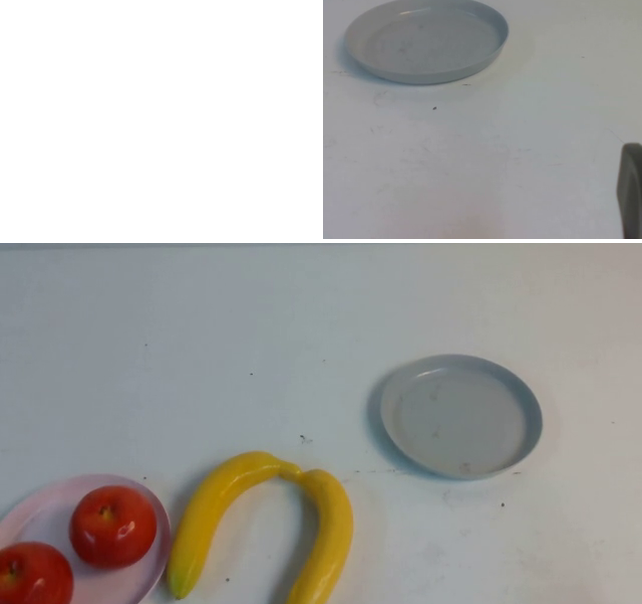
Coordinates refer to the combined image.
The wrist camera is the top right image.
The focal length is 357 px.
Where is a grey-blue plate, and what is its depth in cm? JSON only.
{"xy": [496, 33], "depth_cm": 39.8}
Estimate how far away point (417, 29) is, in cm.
40.6
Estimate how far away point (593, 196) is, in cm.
25.1
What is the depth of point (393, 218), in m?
0.233
